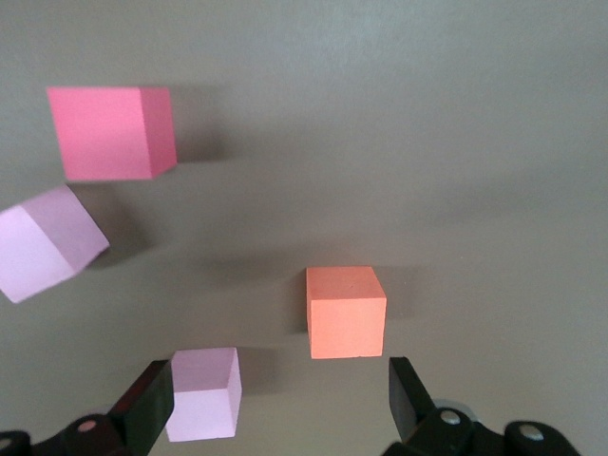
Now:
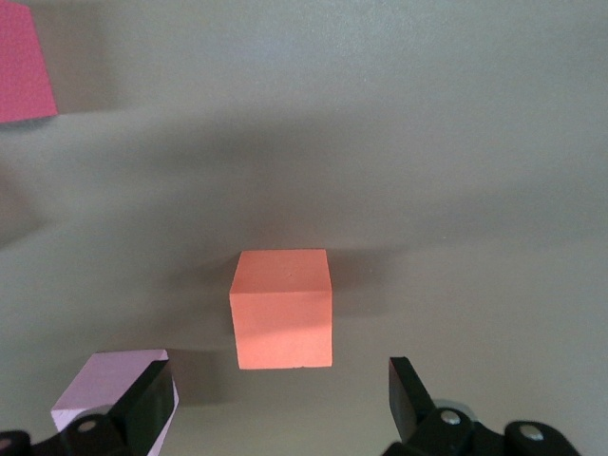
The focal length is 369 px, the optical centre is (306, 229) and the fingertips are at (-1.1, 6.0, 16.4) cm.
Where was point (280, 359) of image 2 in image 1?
[343, 350]
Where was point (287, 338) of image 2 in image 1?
[350, 334]
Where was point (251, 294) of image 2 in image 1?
[326, 300]
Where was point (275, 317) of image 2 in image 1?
[343, 318]
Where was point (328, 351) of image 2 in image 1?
[380, 343]
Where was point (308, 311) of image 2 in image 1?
[368, 313]
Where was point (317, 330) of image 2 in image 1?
[373, 327]
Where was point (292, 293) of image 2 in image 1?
[357, 299]
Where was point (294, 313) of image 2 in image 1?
[358, 315]
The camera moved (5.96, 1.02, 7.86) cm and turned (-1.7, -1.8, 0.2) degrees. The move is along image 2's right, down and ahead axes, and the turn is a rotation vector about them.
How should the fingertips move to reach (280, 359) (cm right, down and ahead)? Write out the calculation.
In image 1: (343, 350)
Lens distortion: small
Without the rotation = (343, 350) rotated by (1.7, 1.8, -0.2) degrees = (355, 338)
Disparity in x = 355 - 280 = 75 px
Pixels from centre = 355 - 306 = 49 px
Depth = (focal length × move right - pixels from centre × move ahead) / disparity = (369 × 5.96 - 49 × 7.86) / 75 = (2199.24 - 385.14) / 75 = 1814.1 / 75 = 24.2 cm
Right of the camera = (x - centre x) × depth / focal length = (280 - 306) × 24.2 / 369 = -1.7 cm
Down from the camera = (y - centre y) × depth / focal length = (359 - 229) × 24.2 / 369 = 8.5 cm
Offset = (right, down, depth) - fingertips = (-1.7, 8.5, 24.2) - (-1.1, 6.0, 16.4) = (-0.6, 2.5, 7.8) cm
If I closed now, would that point be between the fingertips? no
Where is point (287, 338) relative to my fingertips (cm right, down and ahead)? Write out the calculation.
In image 1: (350, 334)
Lens distortion: small
Without the rotation = (350, 334) rotated by (1.7, 1.8, -0.2) degrees = (362, 323)
Disparity in x = 362 - 287 = 75 px
Pixels from centre = 362 - 306 = 56 px
Depth = (focal length × move right - pixels from centre × move ahead) / disparity = (369 × 5.96 - 56 × 7.86) / 75 = (2199.24 - 440.16) / 75 = 1759.08 / 75 = 23.5 cm
Right of the camera = (x - centre x) × depth / focal length = (287 - 306) × 23.5 / 369 = -1.2 cm
Down from the camera = (y - centre y) × depth / focal length = (338 - 229) × 23.5 / 369 = 6.9 cm
Offset = (right, down, depth) - fingertips = (-1.2, 6.9, 23.5) - (-1.1, 6.0, 16.4) = (-0.1, 0.9, 7.1) cm
If I closed now, would that point be between the fingertips? no
